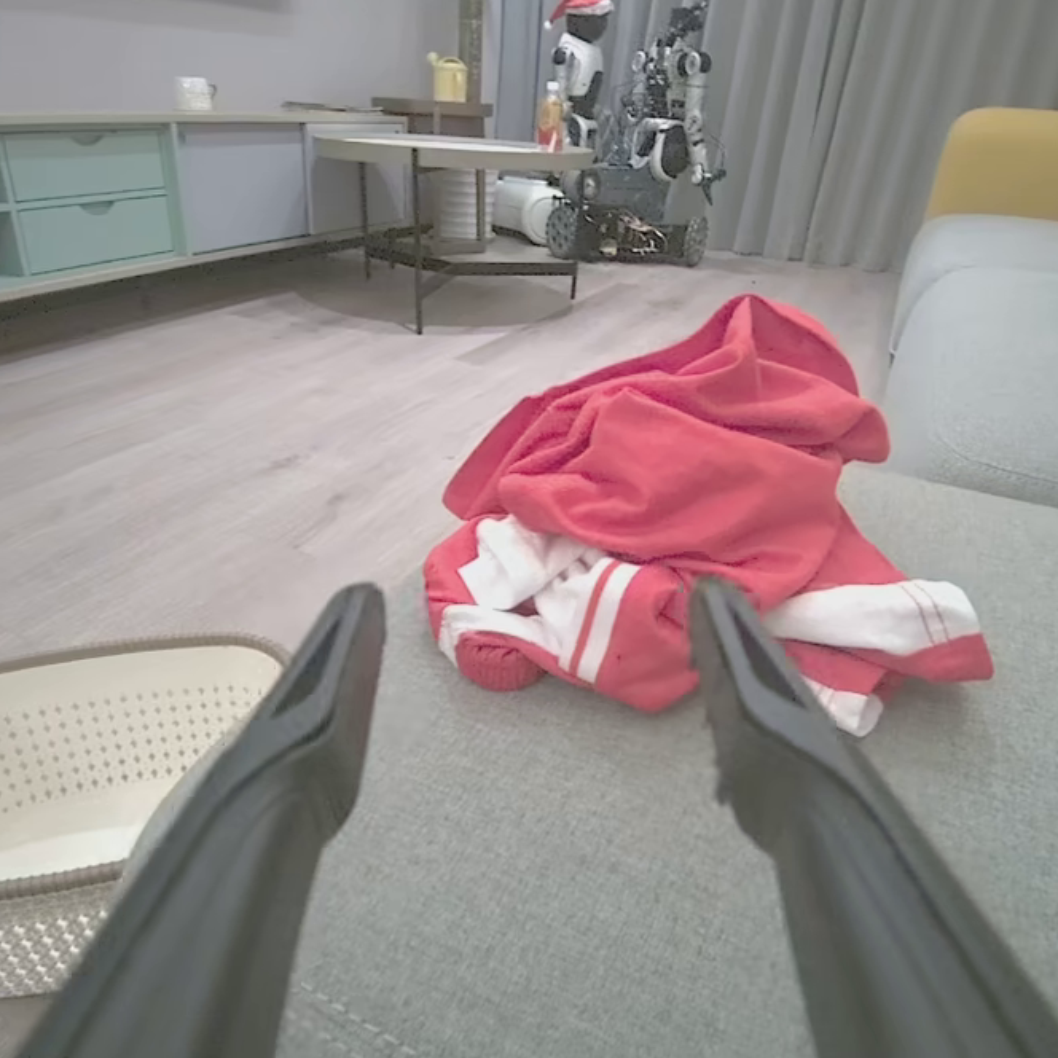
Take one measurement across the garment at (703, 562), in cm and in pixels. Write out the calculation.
Physical size ≈ 16.4 cm
Edges: (467, 676), (835, 500)
Size in the image = √((835 - 467)² + (676 - 500)²) = 408 px
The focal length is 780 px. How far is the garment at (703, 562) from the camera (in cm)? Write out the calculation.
Depth = focal length · physical size / size in the image = 780 · 16.4 / 408 = 31.4 cm
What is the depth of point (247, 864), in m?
0.07
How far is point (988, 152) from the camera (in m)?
2.46
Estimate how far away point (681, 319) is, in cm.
238.2
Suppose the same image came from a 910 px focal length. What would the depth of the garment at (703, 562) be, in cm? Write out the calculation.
Depth = focal length · physical size / size in the image = 910 · 16.4 / 408 = 36.6 cm
